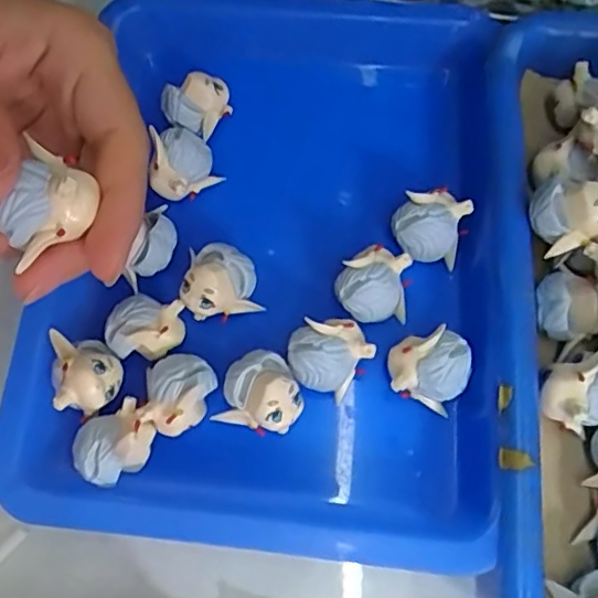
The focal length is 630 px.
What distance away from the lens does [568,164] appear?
245 mm

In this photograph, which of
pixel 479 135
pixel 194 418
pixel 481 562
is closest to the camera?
pixel 481 562

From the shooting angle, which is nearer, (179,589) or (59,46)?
(59,46)

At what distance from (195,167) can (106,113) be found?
76 mm

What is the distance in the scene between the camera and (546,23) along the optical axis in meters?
0.26

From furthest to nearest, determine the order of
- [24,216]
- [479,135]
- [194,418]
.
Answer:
1. [479,135]
2. [194,418]
3. [24,216]

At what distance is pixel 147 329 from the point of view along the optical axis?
0.22m

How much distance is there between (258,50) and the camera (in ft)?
0.91

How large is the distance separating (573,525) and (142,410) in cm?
15.2

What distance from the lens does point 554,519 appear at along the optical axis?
8.83 inches

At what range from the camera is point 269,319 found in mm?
249

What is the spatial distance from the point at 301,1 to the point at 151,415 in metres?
0.18

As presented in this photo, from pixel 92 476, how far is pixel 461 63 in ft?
0.71

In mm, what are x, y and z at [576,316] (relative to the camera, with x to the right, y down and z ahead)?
(97, 6, 225)

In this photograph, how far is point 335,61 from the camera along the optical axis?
276 mm

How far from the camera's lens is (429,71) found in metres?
0.27

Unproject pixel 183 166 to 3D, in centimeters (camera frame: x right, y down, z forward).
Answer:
(-4.6, -5.3, 24.4)

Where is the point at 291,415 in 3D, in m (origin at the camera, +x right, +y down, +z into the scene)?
(-0.003, 0.040, 0.217)

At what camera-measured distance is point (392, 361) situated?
22.5cm

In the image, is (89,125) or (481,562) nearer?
(89,125)

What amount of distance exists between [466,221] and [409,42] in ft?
0.28
